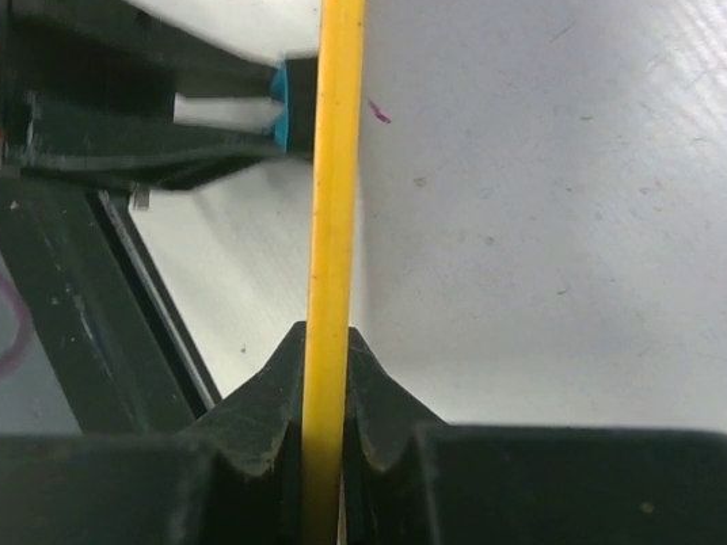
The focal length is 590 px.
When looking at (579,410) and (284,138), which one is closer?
(284,138)

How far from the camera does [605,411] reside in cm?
25.4

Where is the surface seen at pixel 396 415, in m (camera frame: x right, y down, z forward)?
(0.005, 0.021, 0.088)

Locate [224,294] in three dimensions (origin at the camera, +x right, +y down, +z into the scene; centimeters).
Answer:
(-8.7, 1.4, 36.3)

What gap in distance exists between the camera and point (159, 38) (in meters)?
0.219

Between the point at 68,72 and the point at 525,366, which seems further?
the point at 525,366

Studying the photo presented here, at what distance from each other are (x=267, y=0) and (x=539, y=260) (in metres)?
0.198

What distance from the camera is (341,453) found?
83 millimetres

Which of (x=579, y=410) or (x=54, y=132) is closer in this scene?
(x=54, y=132)

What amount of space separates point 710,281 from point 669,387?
0.148 feet

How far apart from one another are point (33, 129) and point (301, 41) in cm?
15.8

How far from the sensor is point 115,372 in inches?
17.09

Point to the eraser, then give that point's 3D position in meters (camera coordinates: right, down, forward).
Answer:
(296, 107), at (-0.027, -0.066, 0.233)

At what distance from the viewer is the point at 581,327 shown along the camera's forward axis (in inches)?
10.01

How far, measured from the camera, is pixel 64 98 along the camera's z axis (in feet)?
0.683

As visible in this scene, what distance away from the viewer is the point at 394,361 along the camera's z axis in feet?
1.004

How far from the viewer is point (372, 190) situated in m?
0.297

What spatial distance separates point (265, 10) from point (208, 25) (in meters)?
0.044
